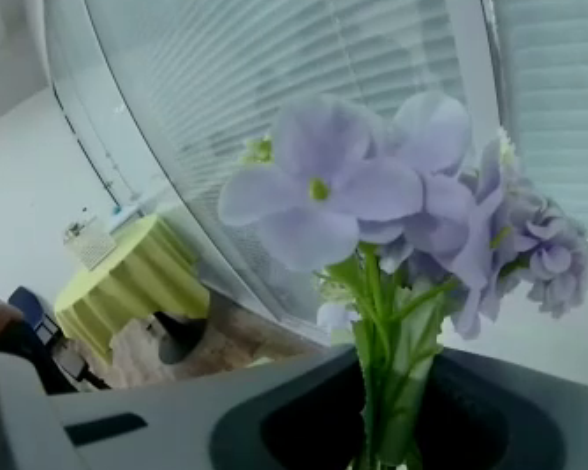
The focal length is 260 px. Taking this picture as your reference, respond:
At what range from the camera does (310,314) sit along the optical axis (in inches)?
47.00

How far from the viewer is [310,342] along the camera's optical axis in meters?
1.313

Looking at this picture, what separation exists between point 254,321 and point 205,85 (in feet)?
4.581

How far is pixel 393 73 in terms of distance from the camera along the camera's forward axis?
26.3 cm

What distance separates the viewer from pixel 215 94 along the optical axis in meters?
0.537

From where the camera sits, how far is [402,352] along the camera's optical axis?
0.265ft

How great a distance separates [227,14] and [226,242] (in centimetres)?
86.9

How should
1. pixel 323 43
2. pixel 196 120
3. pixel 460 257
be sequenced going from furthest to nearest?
pixel 196 120 > pixel 323 43 > pixel 460 257

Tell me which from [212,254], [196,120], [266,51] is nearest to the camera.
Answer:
[266,51]

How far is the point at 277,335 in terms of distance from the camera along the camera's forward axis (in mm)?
1485

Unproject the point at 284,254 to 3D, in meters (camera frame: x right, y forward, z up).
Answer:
(-0.003, 0.081, -0.006)

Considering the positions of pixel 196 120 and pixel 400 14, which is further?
pixel 196 120

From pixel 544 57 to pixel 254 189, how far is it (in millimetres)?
281

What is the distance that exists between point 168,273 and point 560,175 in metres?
1.690

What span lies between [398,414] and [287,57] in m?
0.426

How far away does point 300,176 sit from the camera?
8.0cm

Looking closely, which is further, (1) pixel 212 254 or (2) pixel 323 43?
(1) pixel 212 254

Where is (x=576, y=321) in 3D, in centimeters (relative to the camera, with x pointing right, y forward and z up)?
(24.0, 14.2, -8.7)

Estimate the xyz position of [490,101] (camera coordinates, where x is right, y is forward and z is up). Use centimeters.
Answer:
(18.3, 19.3, 13.7)

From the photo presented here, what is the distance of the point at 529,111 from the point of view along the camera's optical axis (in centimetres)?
17.9

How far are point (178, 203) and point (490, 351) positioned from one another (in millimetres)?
1255

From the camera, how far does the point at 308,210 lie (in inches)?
3.16

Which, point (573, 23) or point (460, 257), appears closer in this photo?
point (460, 257)
